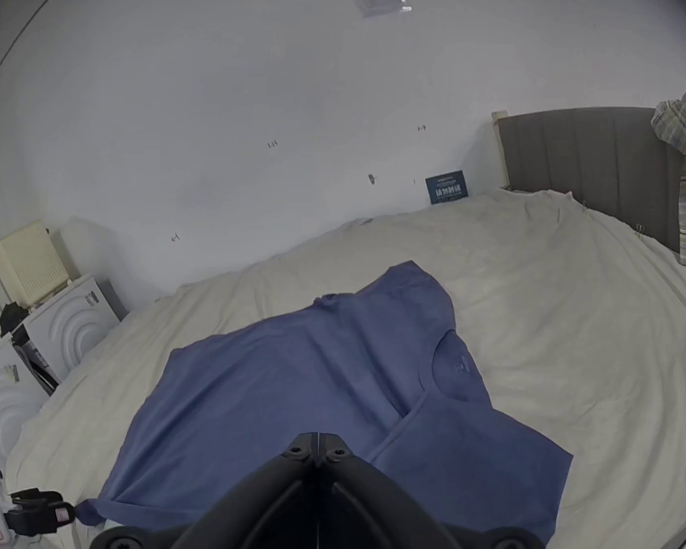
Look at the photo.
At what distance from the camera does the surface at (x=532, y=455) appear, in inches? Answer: 7.2 in
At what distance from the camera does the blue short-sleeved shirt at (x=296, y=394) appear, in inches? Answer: 14.6 in
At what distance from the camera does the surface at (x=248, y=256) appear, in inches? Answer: 49.8 in
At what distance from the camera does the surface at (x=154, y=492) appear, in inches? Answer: 9.6 in
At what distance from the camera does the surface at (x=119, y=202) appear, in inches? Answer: 44.9 in
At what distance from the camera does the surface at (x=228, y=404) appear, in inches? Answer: 15.1 in
